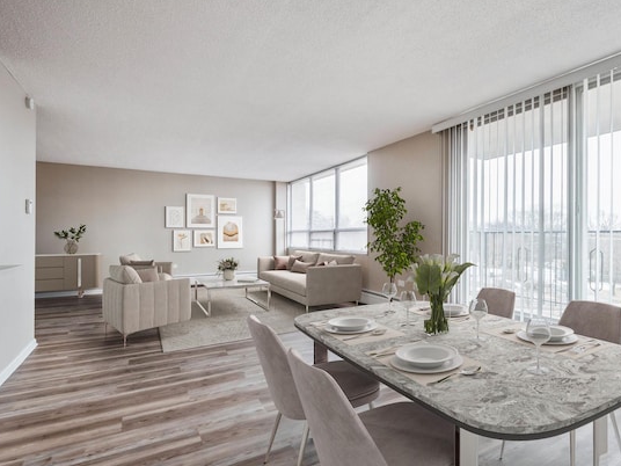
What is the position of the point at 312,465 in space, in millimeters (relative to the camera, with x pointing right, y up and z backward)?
(9, -1202, -1776)

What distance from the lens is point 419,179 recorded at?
4.65 meters

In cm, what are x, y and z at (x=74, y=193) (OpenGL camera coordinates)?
(-464, 79, -674)

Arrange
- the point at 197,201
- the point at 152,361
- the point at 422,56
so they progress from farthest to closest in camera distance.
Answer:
the point at 197,201, the point at 152,361, the point at 422,56

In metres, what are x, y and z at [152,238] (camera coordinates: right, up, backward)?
(-3.44, -0.11, -7.45)

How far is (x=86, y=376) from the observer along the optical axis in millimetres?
2859

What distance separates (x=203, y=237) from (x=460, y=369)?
288 inches

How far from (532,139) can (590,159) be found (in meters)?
0.54

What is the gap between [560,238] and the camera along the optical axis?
10.1ft

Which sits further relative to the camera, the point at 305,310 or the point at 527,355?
the point at 305,310

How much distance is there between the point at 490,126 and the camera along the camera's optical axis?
3.70m

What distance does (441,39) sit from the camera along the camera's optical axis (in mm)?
2374

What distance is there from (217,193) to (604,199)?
23.2 ft

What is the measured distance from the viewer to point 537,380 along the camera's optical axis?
116cm

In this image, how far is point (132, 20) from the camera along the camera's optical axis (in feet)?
7.17

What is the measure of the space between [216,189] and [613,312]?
24.6 feet

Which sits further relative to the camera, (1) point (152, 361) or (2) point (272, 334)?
(1) point (152, 361)

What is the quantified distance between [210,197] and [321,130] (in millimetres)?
4348

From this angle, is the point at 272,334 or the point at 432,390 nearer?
the point at 432,390

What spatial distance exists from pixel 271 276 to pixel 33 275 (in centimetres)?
349

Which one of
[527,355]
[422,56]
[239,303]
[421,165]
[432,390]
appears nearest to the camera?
[432,390]

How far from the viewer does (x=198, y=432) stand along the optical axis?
2060 mm

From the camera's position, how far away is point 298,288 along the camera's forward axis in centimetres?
521
